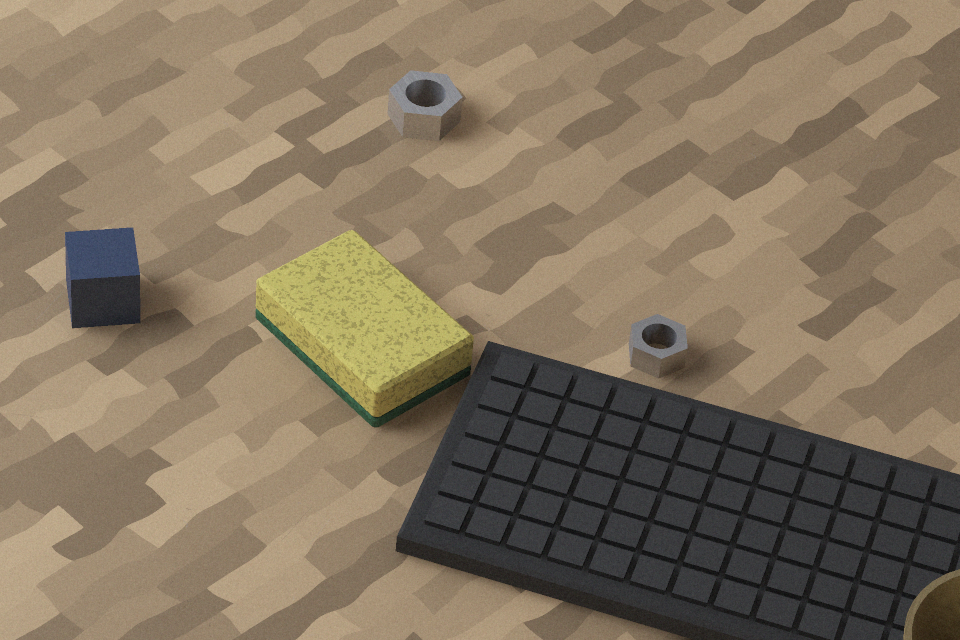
Measured from the camera, the nut at pixel (661, 335) is 159 centimetres away.
The distance from the camera to the block at pixel (102, 277) is 156 centimetres.
From the lens, the surface at (626, 509) is about 150 centimetres away.
As the crow flies, the surface at (72, 298) to the surface at (851, 519) is 37 centimetres.
Looking through the camera, the surface at (851, 519) is about 151 centimetres away.
The straight-line distance between the nut at pixel (661, 335) and the block at pixel (102, 277) is 26 centimetres.
